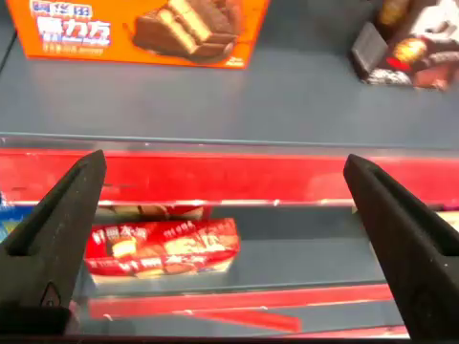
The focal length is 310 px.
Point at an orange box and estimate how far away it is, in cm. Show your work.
Pixel: (182, 32)
Endpoints: (18, 34), (257, 34)
Apparent span = 257 − 18 = 239 px
Actual span ≈ 17.4 cm
Distance = focal length × actual span ÷ apparent span = 310 × 17.4 ÷ 239 = 22.6 cm
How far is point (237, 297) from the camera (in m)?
0.565
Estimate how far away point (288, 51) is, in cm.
29.8
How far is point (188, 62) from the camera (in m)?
0.255
